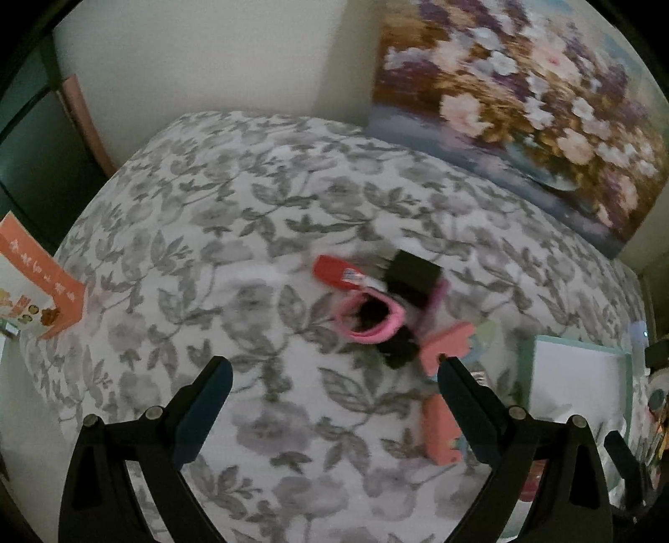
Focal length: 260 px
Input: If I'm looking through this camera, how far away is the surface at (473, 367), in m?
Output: 0.226 m
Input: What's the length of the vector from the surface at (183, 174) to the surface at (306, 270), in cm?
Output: 29.4 cm
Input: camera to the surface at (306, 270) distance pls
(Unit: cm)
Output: 27.0 cm
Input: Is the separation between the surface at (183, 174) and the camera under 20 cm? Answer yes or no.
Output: No
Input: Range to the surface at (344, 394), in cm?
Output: 21.7 cm
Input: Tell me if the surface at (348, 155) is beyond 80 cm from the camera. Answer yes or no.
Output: No
